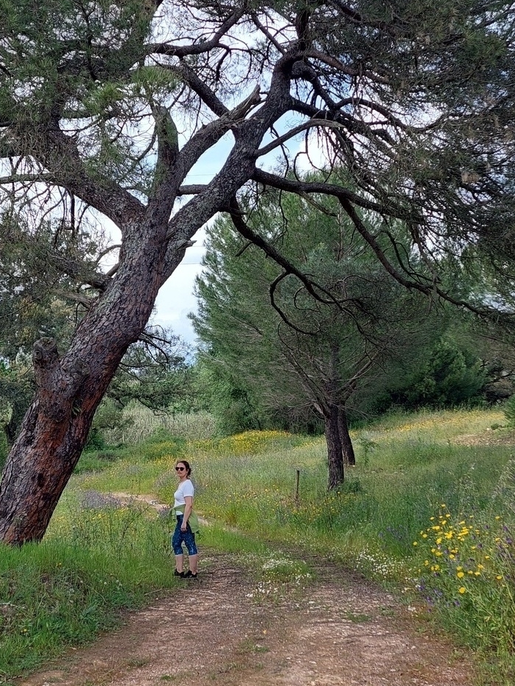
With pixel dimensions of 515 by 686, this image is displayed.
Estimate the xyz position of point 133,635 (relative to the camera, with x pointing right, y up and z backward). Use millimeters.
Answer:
(-1020, -2395, -6257)

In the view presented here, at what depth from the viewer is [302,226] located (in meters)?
13.8

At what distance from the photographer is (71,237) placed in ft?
30.9

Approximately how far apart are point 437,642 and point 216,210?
514 centimetres

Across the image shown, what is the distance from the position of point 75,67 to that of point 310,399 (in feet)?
32.2

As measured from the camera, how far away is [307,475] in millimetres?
17034

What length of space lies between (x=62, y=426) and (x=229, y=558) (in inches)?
142

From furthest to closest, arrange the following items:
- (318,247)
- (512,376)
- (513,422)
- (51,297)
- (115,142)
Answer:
(512,376)
(513,422)
(318,247)
(51,297)
(115,142)

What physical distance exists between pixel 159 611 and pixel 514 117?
625cm

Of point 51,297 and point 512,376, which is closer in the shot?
point 51,297

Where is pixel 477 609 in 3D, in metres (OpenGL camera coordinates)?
(1.62, -1.99, -5.97)

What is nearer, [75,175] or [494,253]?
[75,175]

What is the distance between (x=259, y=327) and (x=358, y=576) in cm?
671

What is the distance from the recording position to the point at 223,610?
23.4 ft

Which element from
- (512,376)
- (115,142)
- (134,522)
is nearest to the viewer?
(115,142)

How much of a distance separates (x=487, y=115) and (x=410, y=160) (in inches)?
37.9

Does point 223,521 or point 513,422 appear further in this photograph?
point 513,422

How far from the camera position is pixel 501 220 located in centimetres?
924

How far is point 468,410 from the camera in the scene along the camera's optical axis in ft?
113

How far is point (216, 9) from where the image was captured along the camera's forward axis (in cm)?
823

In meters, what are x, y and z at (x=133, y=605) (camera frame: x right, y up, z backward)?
(-1.19, -2.49, -7.25)

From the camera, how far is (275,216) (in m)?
13.9

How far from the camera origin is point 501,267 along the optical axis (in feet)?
32.4
